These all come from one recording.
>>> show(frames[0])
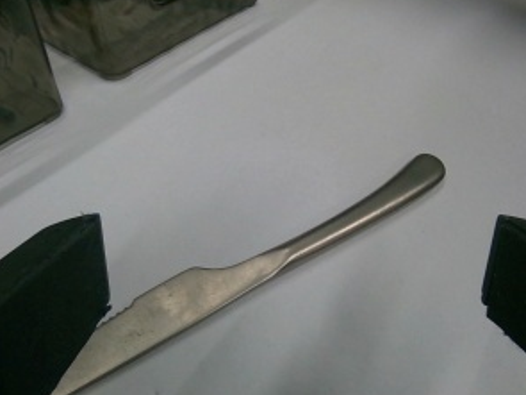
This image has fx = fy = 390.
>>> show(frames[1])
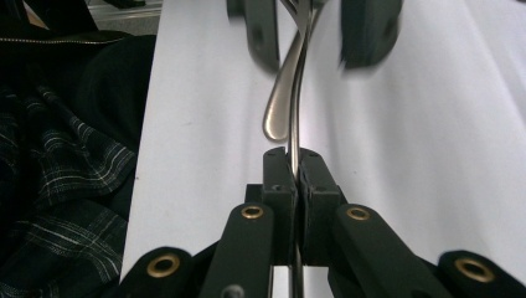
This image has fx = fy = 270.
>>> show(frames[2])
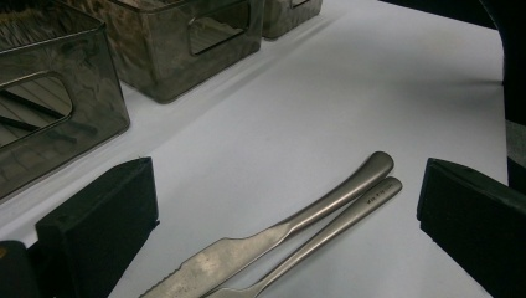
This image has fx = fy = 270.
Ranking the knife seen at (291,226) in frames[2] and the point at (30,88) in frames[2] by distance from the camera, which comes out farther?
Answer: From the camera's viewpoint, the farther of the knife seen at (291,226) in frames[2] and the point at (30,88) in frames[2] is the point at (30,88) in frames[2].
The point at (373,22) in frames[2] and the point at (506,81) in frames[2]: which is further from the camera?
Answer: As for the point at (373,22) in frames[2] and the point at (506,81) in frames[2], the farther away is the point at (373,22) in frames[2].
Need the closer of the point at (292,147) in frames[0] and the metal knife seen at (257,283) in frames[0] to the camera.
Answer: Of the point at (292,147) in frames[0] and the metal knife seen at (257,283) in frames[0], the one in front from the camera's view is the metal knife seen at (257,283) in frames[0].
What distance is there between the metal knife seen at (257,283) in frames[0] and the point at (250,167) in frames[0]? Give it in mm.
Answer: Going straight from the metal knife seen at (257,283) in frames[0] to the point at (250,167) in frames[0] covers 64 millimeters.
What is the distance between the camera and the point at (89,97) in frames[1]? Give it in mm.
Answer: The z-distance from the camera to the point at (89,97) in frames[1] is 251 millimeters.
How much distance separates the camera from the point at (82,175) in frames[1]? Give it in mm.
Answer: The range from the camera to the point at (82,175) in frames[1] is 247 millimeters.
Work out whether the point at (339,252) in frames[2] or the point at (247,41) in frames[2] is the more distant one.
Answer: Comparing the point at (339,252) in frames[2] with the point at (247,41) in frames[2], the object at greater depth is the point at (247,41) in frames[2].
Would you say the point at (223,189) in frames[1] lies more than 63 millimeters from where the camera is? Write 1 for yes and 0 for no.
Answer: 1
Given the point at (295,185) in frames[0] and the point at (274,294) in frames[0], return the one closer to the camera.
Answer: Of the point at (295,185) in frames[0] and the point at (274,294) in frames[0], the camera is closer to the point at (274,294) in frames[0].
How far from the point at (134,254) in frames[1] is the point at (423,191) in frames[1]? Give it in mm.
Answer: A string stretched from the point at (423,191) in frames[1] to the point at (134,254) in frames[1] would measure 161 millimeters.
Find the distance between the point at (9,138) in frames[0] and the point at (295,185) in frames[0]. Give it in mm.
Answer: Measured in 3D, the distance from the point at (9,138) in frames[0] to the point at (295,185) in frames[0] is 141 millimeters.
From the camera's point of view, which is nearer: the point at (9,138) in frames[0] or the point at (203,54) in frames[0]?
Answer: Of the point at (203,54) in frames[0] and the point at (9,138) in frames[0], the one nearer the lens is the point at (9,138) in frames[0].
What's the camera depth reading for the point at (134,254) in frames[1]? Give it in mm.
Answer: Relative to the camera, the point at (134,254) in frames[1] sits at a depth of 145 millimeters.
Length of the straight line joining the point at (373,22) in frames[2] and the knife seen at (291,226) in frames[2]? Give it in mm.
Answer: Straight-line distance, the point at (373,22) in frames[2] to the knife seen at (291,226) in frames[2]: 384 millimeters.
